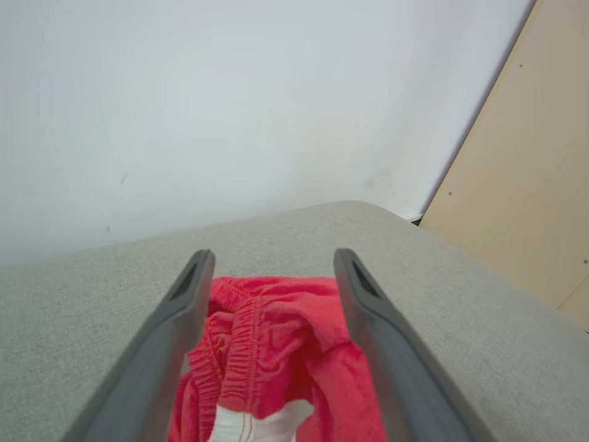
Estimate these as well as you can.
(1) Of the two, the surface at column 352, row 161 and the surface at column 505, row 420, which one is farther back?
A. the surface at column 352, row 161
B. the surface at column 505, row 420
Solution: A.
(2) Need to know the nearer one: the surface at column 185, row 81 or the surface at column 359, row 333.
A. the surface at column 185, row 81
B. the surface at column 359, row 333
Solution: B.
(3) Depth reading at the surface at column 421, row 269?
A. 446 millimetres
B. 311 millimetres
C. 217 millimetres
Solution: A.
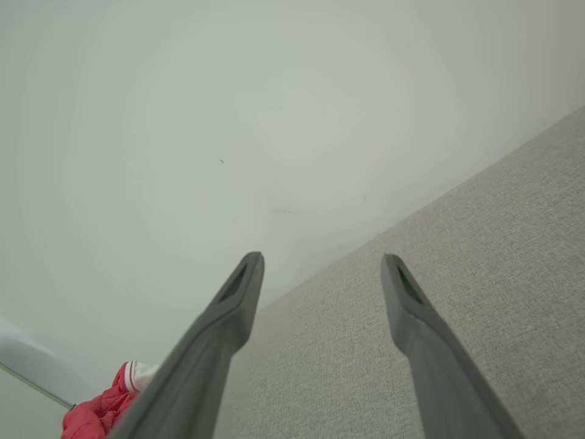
(4) Of the two, the surface at column 294, row 305 and the surface at column 307, row 112, which one is farther back?
A. the surface at column 307, row 112
B. the surface at column 294, row 305
Solution: A.
(5) Need to know the nearer one: the surface at column 353, row 152 or the surface at column 314, row 37.
A. the surface at column 353, row 152
B. the surface at column 314, row 37
Solution: B.
(6) Depth reading at the surface at column 35, row 50?
A. 585 millimetres
B. 310 millimetres
C. 165 millimetres
Solution: A.
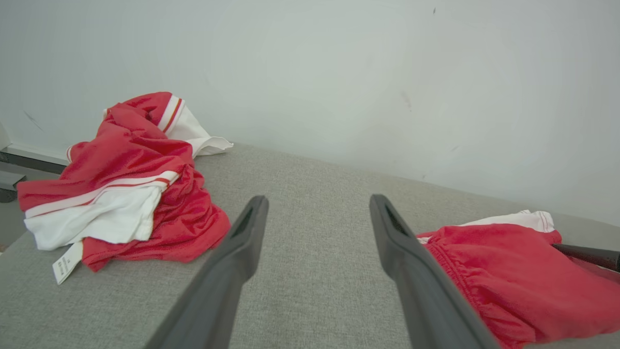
(7) Of the two, the surface at column 386, row 0 and the surface at column 50, row 207, which one is farther back?
A. the surface at column 386, row 0
B. the surface at column 50, row 207
Solution: A.
(8) Need to know the nearer one: the surface at column 342, row 206 or the surface at column 163, row 301.
A. the surface at column 342, row 206
B. the surface at column 163, row 301
Solution: B.
(9) Depth reading at the surface at column 337, row 126?
A. 827 millimetres
B. 567 millimetres
Solution: B.
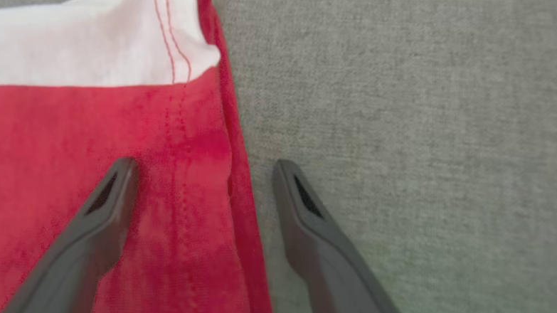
(10) Depth reading at the surface at column 512, row 130?
A. 295 millimetres
B. 463 millimetres
C. 187 millimetres
D. 119 millimetres
Solution: D.
